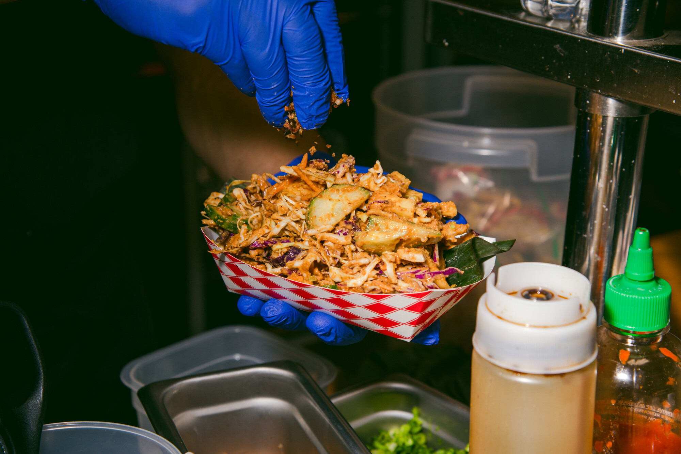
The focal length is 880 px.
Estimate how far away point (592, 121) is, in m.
0.526
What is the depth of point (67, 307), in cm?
77.7
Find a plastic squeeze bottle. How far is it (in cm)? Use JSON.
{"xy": [534, 363], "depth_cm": 42.7}
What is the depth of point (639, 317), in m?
0.461
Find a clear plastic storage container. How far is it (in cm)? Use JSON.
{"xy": [218, 358], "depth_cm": 83.3}
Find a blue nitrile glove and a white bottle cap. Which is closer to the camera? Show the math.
Blue nitrile glove: at (319, 322), depth ≈ 58.6 cm
White bottle cap: at (536, 319), depth ≈ 42.1 cm
Comparison: 42.1 < 58.6
Closer to the camera: white bottle cap
